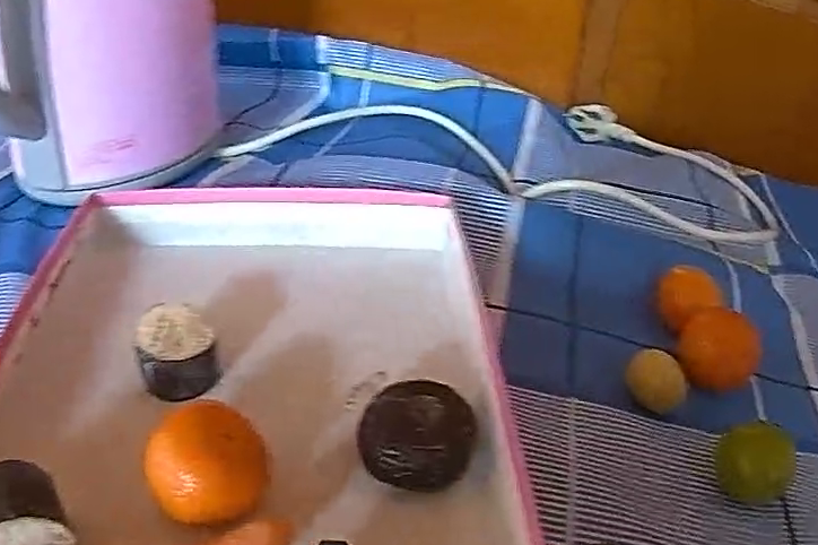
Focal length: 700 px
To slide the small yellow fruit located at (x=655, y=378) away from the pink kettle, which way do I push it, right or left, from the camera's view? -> right
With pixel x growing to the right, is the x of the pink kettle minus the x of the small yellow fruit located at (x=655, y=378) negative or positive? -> negative
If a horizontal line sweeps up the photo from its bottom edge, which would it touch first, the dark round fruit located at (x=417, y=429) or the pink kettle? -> the dark round fruit
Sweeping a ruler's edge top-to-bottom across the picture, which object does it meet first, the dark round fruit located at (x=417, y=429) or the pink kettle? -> the pink kettle
